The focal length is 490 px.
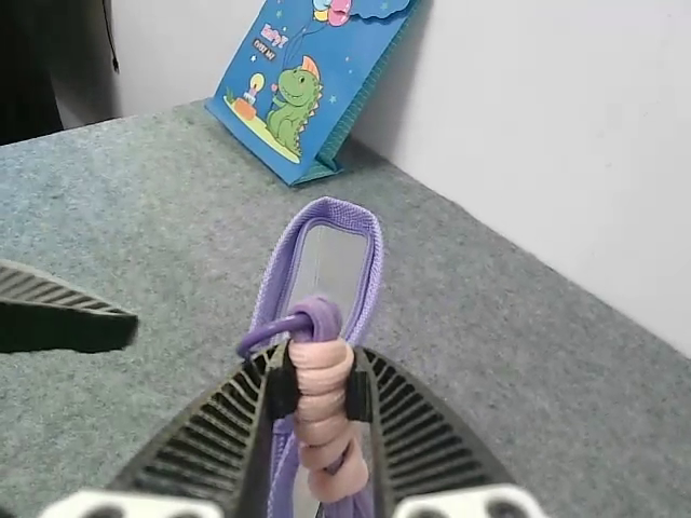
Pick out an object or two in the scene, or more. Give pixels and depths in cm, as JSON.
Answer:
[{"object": "pink charm", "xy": [322, 442], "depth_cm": 13.0}, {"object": "white wall", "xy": [561, 130], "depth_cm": 47.4}, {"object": "blue gift bag", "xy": [314, 76], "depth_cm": 56.4}]

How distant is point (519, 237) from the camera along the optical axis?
1.817 ft

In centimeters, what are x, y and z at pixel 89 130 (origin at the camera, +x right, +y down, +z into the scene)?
(-33.1, -16.1, 60.7)

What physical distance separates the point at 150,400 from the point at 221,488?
1.046ft

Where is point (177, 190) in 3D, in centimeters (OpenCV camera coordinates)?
(-19.9, -7.7, 54.4)

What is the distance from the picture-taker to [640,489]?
360mm

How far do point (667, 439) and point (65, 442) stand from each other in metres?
0.454

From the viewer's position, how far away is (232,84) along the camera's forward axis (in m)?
0.626

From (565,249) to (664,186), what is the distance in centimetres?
11.6

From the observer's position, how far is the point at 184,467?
7.9cm

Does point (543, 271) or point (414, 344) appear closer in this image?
point (414, 344)

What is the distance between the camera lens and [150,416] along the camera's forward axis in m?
0.350

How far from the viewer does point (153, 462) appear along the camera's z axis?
3.13 inches

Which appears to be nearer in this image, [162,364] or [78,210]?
[162,364]

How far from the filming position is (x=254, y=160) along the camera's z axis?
608 millimetres

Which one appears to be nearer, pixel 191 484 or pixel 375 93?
pixel 191 484

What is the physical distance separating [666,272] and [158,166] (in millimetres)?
546

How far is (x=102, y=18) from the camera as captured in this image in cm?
114.1
